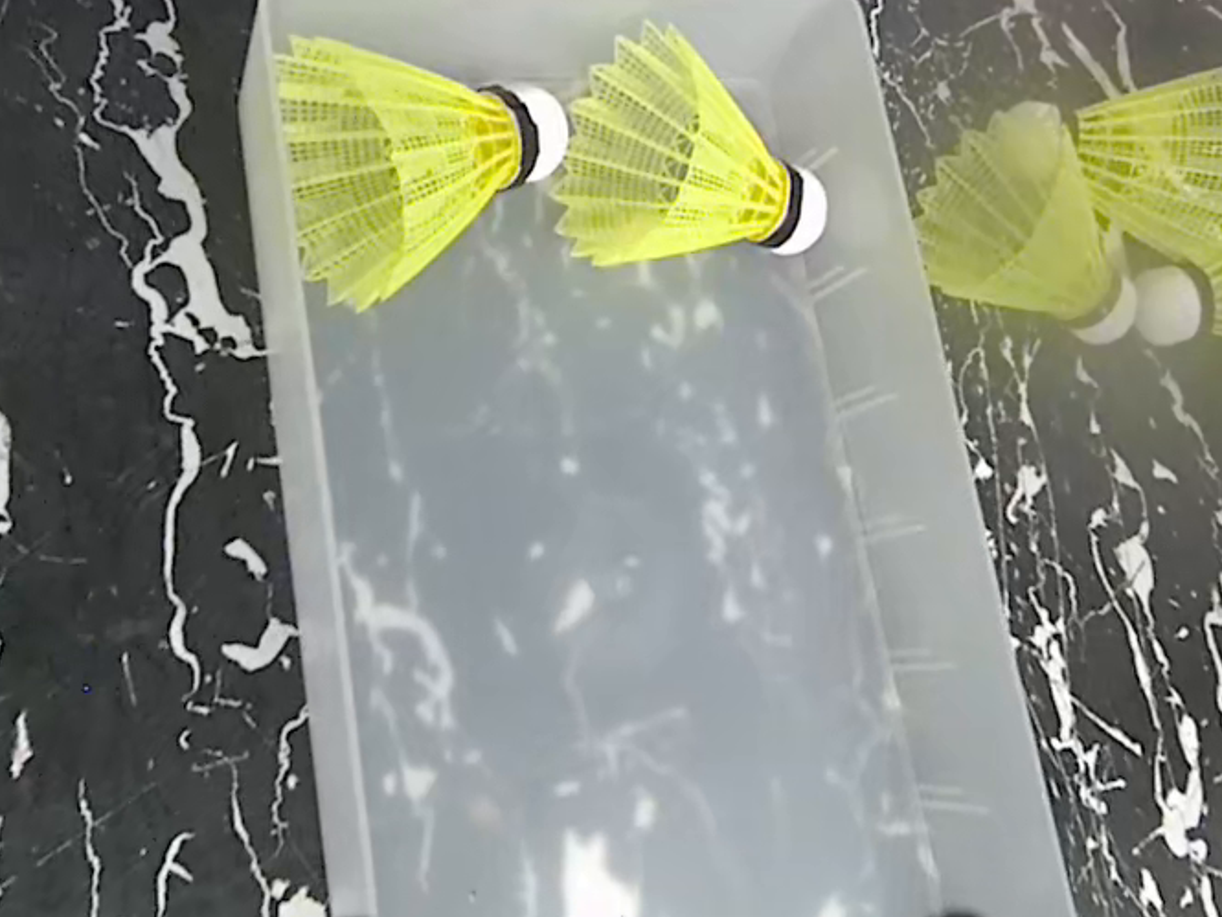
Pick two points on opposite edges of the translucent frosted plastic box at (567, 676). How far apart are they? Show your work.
True span ≈ 17.7 cm
Edges: (310, 707), (1005, 625)
Span in pixels = √((1005 − 310)² + (707 − 625)²) = 700 px
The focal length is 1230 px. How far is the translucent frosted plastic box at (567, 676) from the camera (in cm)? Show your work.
Distance = focal length × true span ÷ span in pixels = 1230 × 17.7 ÷ 700 = 31.1 cm
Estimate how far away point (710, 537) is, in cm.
35.4
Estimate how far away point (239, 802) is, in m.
0.290
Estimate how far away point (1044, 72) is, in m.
0.464
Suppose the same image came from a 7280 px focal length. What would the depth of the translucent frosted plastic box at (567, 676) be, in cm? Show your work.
Distance = focal length × true span ÷ span in pixels = 7280 × 17.7 ÷ 700 = 184.1 cm
